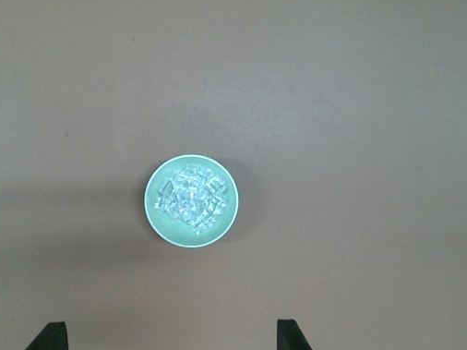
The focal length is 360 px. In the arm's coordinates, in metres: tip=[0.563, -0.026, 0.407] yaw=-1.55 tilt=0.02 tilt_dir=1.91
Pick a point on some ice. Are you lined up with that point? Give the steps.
Ice: pixel (191, 199)
Spot straight below the gripper: (190, 206)
Gap right in the image ≈ 0.003 m
Gap up in the image ≈ 0.011 m
Image right, in the arm's axes = (cos(yaw), sin(yaw)) = (cos(-1.55), sin(-1.55)) = (0.021, -1.000)
Image up, in the arm's axes = (-sin(yaw), cos(yaw)) = (1.000, 0.021)
Move = gap right × image right + gap up × image up = 0.003 × (0.021, -1.000) + 0.011 × (1.000, 0.021) = (0.011, -0.003) m
Target = tip + move = (0.563, -0.026) + (0.011, -0.003) = (0.574, -0.029) m
Distance to move = √(0.011² + (-0.003)²) = 0.011 m
Lined up (within 0.02 m)? 0.011 < 0.02, so yes
